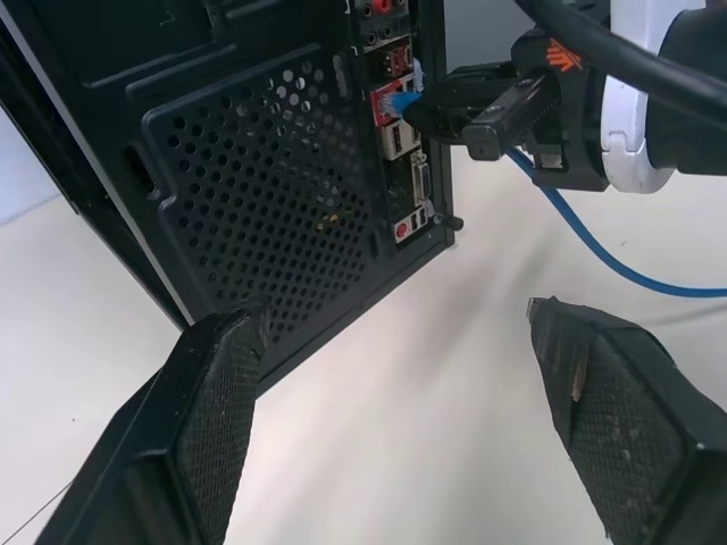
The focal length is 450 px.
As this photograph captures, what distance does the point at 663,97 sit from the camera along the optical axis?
0.091 m

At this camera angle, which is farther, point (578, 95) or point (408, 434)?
point (408, 434)

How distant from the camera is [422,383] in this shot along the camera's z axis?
0.255m

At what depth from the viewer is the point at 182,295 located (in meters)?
0.202

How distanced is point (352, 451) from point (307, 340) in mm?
72

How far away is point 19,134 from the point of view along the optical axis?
41.2 centimetres

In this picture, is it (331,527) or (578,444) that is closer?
(578,444)

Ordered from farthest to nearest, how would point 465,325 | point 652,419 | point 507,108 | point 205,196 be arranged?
point 465,325 → point 205,196 → point 507,108 → point 652,419

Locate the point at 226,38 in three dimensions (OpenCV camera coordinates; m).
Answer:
(-0.052, -0.091, 0.168)

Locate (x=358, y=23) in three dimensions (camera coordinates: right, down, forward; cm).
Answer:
(-0.2, -11.7, 20.3)

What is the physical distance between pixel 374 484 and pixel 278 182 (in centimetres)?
15.3

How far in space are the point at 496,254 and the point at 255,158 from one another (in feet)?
0.629

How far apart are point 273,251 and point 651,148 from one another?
164 mm

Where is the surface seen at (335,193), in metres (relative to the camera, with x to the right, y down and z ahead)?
(-0.015, -0.044, 0.237)

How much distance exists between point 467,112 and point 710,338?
0.184 m

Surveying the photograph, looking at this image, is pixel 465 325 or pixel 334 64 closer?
pixel 334 64

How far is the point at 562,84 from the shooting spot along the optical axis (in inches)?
5.66

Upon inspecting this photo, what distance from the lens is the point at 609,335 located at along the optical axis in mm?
73

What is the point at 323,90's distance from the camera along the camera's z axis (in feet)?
0.676

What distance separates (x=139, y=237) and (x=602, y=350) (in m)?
0.176

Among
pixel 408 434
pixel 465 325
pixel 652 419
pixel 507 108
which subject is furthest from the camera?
pixel 465 325

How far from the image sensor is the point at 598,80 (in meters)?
0.137

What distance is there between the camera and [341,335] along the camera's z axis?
29.1cm
